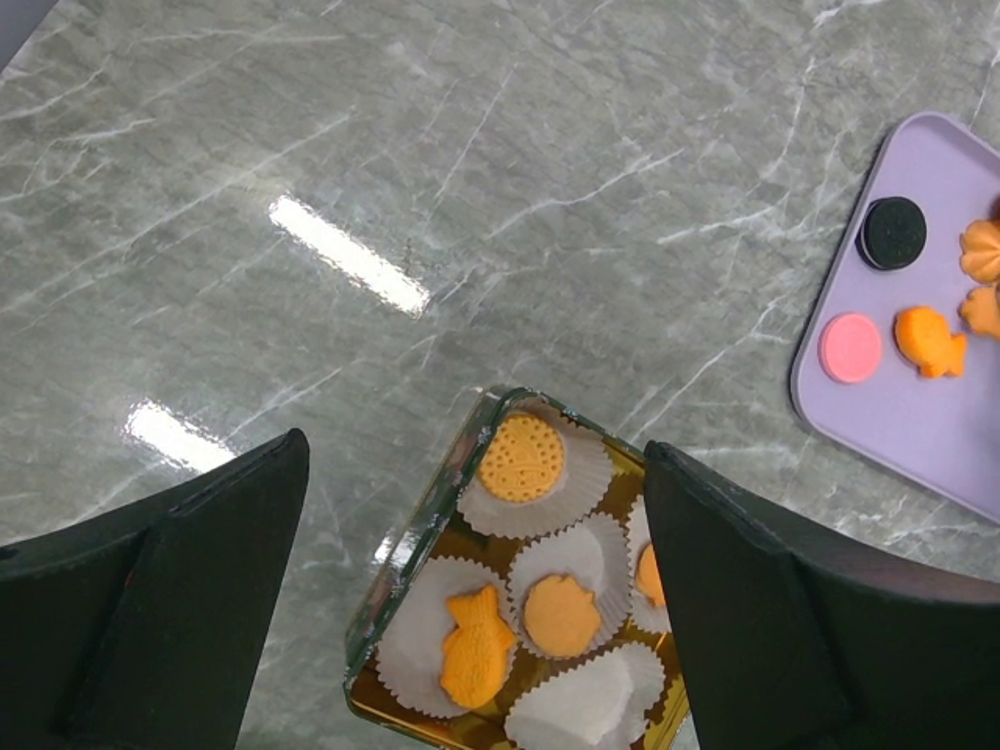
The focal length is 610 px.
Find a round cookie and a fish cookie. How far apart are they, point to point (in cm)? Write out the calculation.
Round cookie: at (519, 457), depth ≈ 32.6 cm
Fish cookie: at (477, 647), depth ≈ 31.5 cm
Gap in the image plane ≈ 10.0 cm
Depth gap = 32.6 − 31.5 = 1.1 cm
Distance = √(gap in the image plane² + depth gap²) = √(10.0² + 1.1²) = 10.1 cm
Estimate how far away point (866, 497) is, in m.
0.403
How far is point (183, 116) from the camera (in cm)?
29.6
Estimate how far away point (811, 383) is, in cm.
38.5
